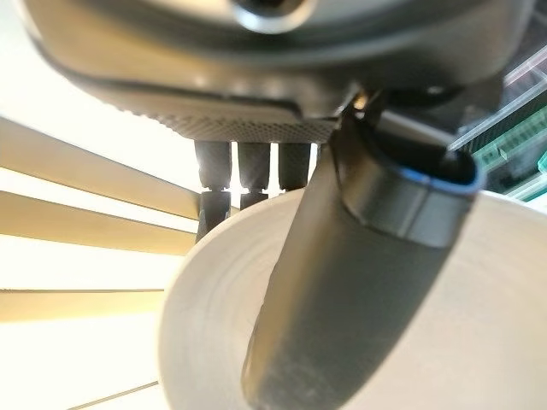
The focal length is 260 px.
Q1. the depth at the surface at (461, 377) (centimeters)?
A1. 13.2cm.

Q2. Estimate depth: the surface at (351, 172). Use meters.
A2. 0.052m.

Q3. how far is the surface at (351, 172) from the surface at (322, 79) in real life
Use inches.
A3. 0.8in.

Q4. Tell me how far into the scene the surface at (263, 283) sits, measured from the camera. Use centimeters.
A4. 13.7cm.

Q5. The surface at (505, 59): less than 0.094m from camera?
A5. Yes.

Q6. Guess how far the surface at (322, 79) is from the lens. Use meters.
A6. 0.052m.

